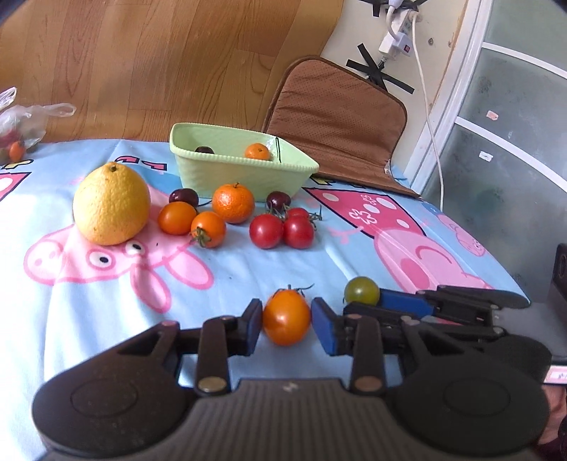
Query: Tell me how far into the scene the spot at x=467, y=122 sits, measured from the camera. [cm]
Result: 56 cm
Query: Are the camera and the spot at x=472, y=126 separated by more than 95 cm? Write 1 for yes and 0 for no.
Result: 0
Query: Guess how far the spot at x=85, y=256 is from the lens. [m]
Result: 0.15 m
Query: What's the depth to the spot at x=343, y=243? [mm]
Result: 282 mm
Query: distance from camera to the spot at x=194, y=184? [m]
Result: 0.26 m
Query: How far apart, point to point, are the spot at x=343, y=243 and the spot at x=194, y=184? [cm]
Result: 17 cm
